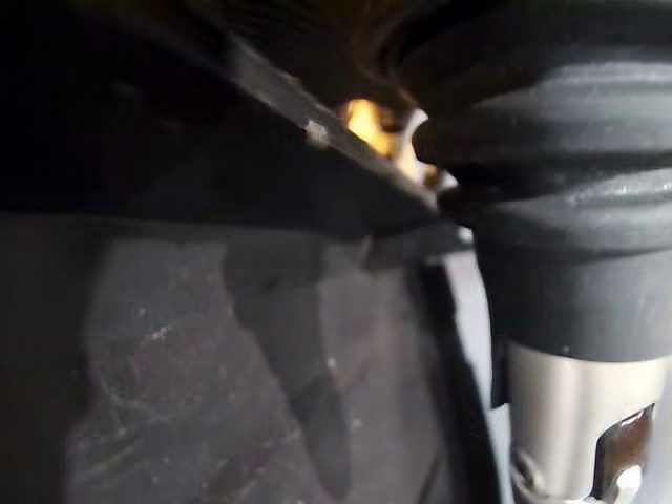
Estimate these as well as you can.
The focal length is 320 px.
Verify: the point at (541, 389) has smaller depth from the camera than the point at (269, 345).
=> Yes.
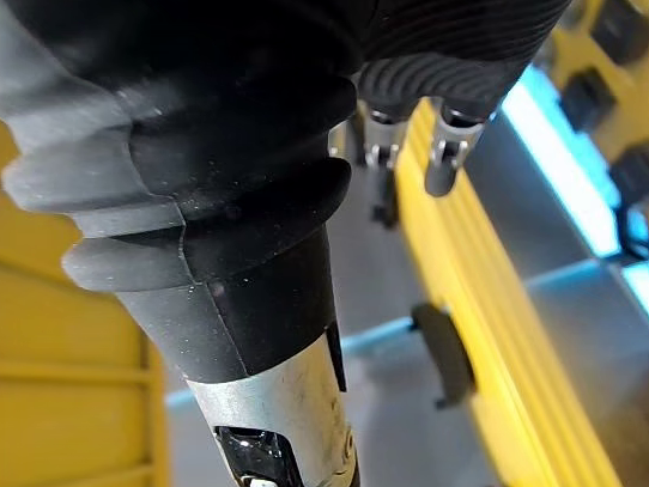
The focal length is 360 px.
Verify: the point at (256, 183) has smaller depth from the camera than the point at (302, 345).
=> Yes.
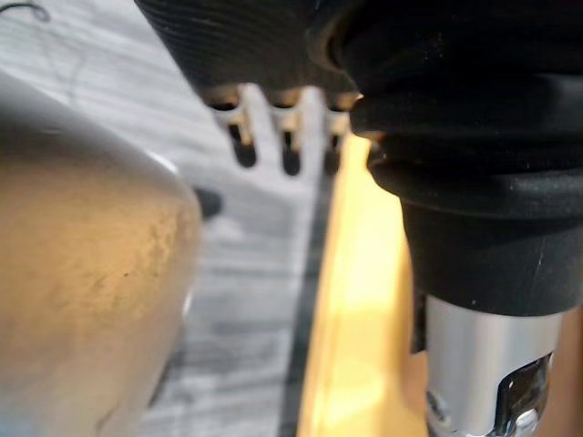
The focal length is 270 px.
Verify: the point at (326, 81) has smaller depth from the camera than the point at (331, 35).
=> No.
